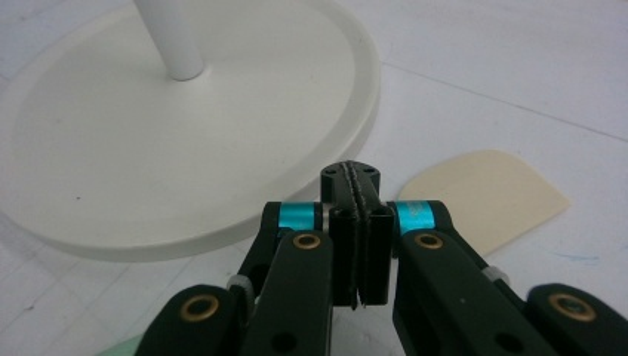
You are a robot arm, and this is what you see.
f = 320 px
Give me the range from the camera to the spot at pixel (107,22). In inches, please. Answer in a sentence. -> Seen from the camera, the spot at pixel (107,22) lies at a depth of 8.6 inches.
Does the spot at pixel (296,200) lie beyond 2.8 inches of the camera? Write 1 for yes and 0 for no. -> 1
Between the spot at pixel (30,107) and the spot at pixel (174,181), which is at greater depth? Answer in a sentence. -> Of the spot at pixel (30,107) and the spot at pixel (174,181), the one farther from the camera is the spot at pixel (30,107).
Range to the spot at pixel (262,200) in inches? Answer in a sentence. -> From the lens, the spot at pixel (262,200) is about 5.0 inches away.
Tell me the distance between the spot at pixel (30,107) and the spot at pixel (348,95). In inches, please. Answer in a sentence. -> Between the spot at pixel (30,107) and the spot at pixel (348,95), the distance is 6.6 inches.
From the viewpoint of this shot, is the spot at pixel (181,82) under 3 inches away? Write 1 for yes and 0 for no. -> 0
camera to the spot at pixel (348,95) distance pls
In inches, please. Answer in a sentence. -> Seen from the camera, the spot at pixel (348,95) lies at a depth of 6.3 inches.
